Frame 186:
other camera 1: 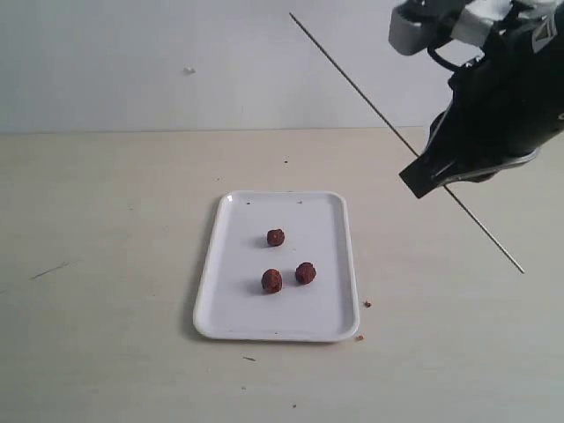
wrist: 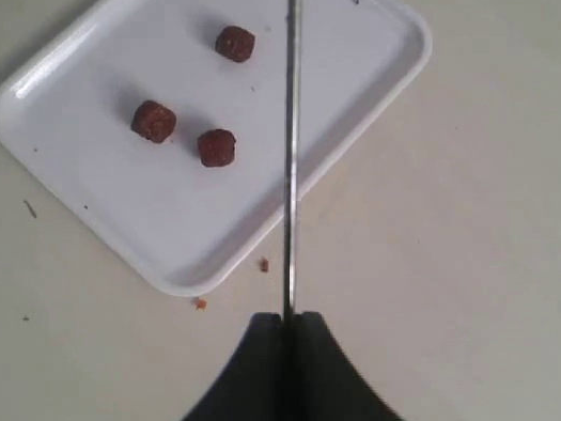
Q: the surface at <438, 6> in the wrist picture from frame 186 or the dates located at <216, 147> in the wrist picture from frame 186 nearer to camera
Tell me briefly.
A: The dates located at <216, 147> in the wrist picture from frame 186 is closest.
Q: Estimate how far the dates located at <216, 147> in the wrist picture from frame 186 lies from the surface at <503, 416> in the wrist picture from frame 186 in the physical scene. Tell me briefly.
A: Just about 9.8 in.
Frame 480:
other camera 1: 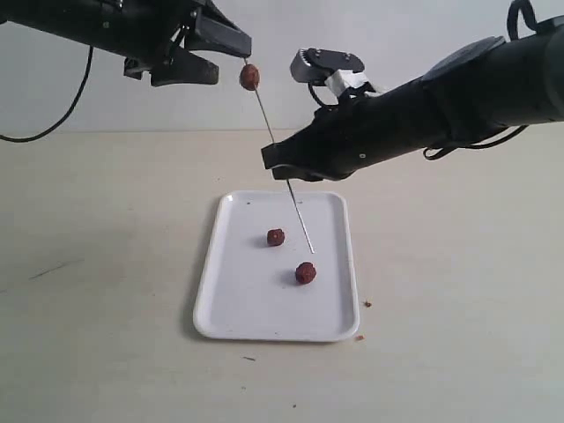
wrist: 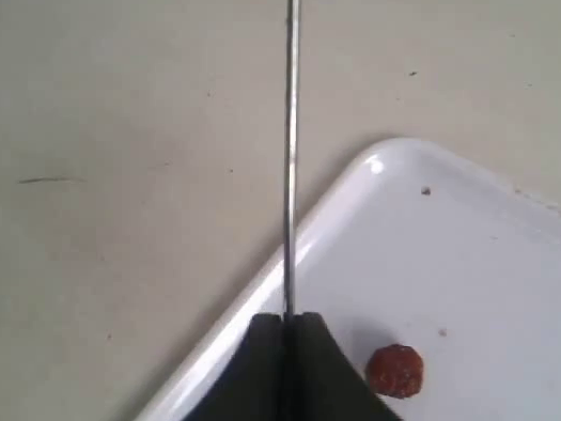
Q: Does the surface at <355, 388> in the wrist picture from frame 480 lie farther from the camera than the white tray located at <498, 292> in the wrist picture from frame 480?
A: no
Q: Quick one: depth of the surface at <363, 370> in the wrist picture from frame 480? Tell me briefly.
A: Estimated at 10.1 in.
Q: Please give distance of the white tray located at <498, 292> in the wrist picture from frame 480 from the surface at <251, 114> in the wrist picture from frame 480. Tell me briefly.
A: It comes to 7.7 in.
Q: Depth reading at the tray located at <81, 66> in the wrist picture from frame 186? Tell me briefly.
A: Depth: 14.3 in.
